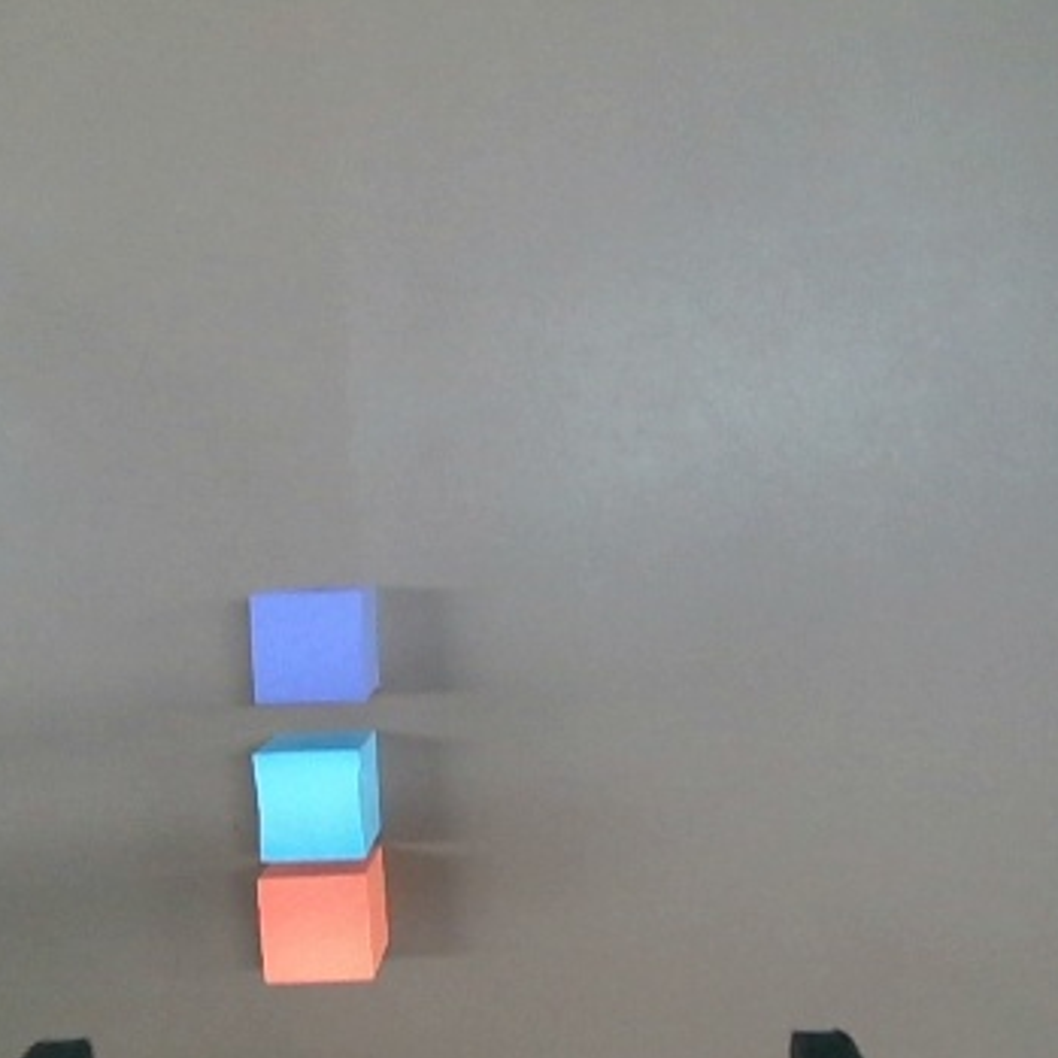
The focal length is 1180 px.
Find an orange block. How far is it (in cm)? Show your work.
Location: (322, 910)
Edge pixels: (262, 921), (386, 913)
Span in pixels = √((386 - 262)² + (921 - 913)²) = 124 px
Physical span ≈ 6.9 cm
Distance from the camera = focal length · physical span / span in pixels = 1180 · 6.9 / 124 = 65.7 cm
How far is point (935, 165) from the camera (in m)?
0.654
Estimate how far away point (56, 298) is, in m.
0.679
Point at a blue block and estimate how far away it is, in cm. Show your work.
Location: (316, 780)
Edge pixels: (257, 800), (376, 795)
Span in pixels = √((376 - 257)² + (800 - 795)²) = 119 px
Physical span ≈ 6.5 cm
Distance from the camera = focal length · physical span / span in pixels = 1180 · 6.5 / 119 = 64.5 cm
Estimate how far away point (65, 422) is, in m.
0.687
